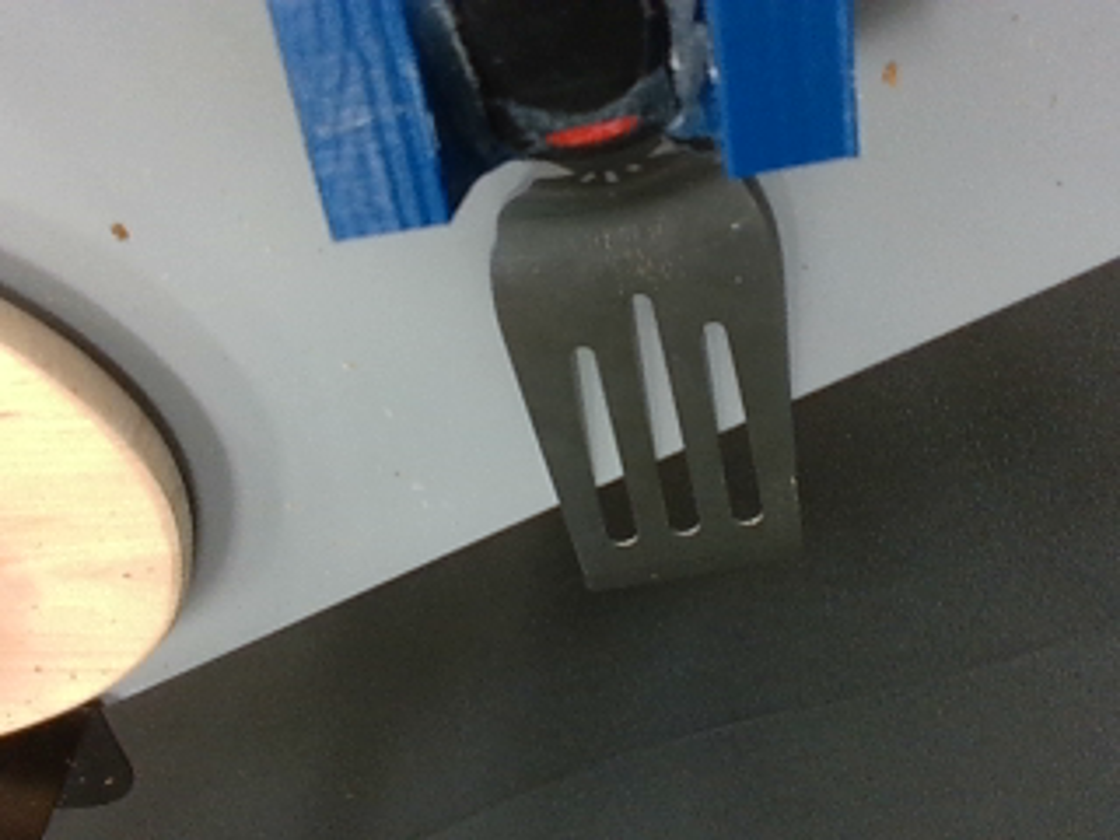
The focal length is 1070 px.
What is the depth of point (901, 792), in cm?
28.4
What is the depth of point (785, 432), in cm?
17.8
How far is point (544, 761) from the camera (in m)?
0.348
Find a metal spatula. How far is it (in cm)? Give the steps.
Position in the image: (638, 260)
Opposite edges: (524, 387), (786, 343)
Size in pixels = sqrt((786 - 524)^2 + (387 - 343)^2) = 266 px
True size: about 4.1 cm
Distance = focal length * true size / size in pixels = 1070 * 4.1 / 266 = 16.5 cm
